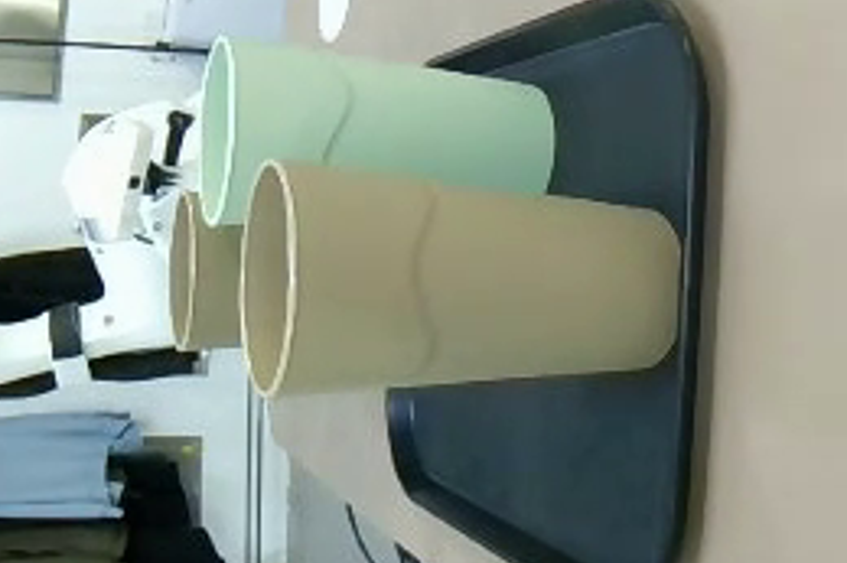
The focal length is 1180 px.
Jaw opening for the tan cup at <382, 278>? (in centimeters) 6.8
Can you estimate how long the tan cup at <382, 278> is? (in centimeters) 16.9
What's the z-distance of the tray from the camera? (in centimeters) 54.4
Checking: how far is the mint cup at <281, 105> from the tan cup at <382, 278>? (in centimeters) 13.7
